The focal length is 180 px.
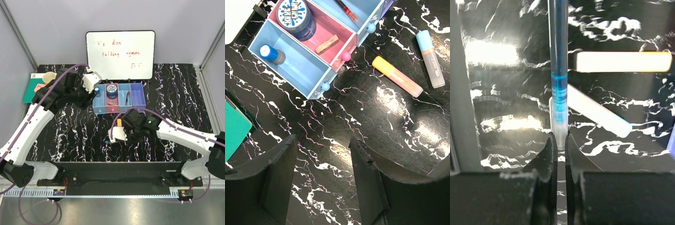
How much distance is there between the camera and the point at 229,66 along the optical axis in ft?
1.459

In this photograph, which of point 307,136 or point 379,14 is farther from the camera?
point 307,136

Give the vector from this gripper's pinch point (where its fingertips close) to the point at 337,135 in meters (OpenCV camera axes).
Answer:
(0.011, 0.031, 0.268)

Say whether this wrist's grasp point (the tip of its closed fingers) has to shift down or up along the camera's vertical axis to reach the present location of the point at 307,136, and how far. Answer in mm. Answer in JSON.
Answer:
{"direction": "down", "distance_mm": 35}

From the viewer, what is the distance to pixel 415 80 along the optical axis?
0.397 m

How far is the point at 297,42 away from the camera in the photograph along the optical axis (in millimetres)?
350

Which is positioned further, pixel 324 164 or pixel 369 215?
pixel 324 164

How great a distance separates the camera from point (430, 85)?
393 mm

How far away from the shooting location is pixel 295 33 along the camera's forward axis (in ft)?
1.203

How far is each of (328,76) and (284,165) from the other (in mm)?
281

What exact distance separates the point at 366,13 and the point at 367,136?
0.269 meters

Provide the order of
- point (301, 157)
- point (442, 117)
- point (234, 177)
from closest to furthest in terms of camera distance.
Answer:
point (234, 177) < point (442, 117) < point (301, 157)

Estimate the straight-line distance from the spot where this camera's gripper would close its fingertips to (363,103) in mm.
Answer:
273

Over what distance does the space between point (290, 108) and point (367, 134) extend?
18.8 cm

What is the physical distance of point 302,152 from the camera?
1.399 ft

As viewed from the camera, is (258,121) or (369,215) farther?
(258,121)

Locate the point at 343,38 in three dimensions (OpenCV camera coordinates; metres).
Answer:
(0.013, -0.162, 0.400)

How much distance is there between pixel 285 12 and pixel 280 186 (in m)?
0.353

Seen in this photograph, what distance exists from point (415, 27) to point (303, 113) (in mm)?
305

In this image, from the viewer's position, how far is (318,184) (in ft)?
1.390

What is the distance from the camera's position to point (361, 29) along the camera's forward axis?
0.334 m

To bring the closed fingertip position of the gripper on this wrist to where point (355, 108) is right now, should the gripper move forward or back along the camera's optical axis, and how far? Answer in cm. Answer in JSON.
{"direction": "forward", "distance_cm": 26.3}

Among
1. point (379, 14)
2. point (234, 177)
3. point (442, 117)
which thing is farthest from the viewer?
point (442, 117)

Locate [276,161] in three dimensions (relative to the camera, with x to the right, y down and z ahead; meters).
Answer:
(-0.030, 0.024, 0.087)

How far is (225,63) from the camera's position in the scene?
0.446m

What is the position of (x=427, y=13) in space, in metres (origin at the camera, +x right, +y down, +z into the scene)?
(0.186, -0.207, 0.392)

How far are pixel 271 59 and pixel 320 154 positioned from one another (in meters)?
0.238
